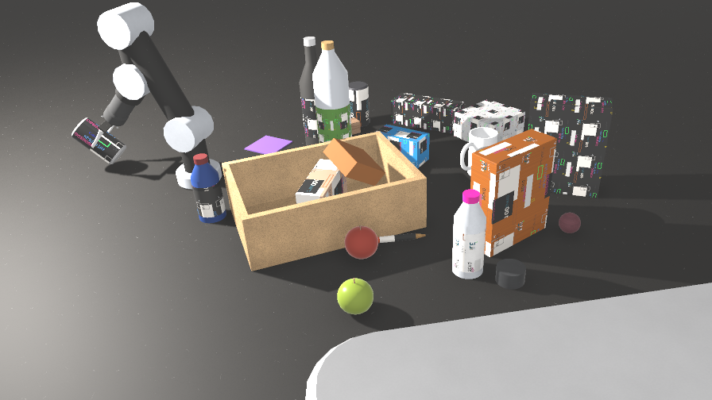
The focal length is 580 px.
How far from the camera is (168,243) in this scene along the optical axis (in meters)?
1.254

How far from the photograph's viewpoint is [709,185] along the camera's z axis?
133.1 cm

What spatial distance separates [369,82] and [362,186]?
0.747m

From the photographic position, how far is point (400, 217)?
1.215m

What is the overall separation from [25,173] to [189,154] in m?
0.521

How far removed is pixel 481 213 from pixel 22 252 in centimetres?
97.0

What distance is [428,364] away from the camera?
0.310 m

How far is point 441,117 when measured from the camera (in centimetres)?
164.3

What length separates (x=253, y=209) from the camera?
4.432 ft

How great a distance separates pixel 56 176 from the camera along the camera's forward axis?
156.2cm

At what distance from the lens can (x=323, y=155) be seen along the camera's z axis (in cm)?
136.7

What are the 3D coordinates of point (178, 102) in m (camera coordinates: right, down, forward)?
(-0.419, -0.230, 1.377)

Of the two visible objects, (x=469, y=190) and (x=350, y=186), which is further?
(x=350, y=186)

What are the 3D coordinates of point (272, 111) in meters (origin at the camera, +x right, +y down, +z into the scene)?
(-0.267, -0.285, 1.877)

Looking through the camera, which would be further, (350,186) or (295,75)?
(295,75)

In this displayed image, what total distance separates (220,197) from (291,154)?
18.6 cm

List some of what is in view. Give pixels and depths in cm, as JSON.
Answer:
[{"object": "can", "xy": [104, 144], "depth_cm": 151.2}, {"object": "box", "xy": [354, 162], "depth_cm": 121.0}, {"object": "tile", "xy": [268, 145], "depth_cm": 164.6}]
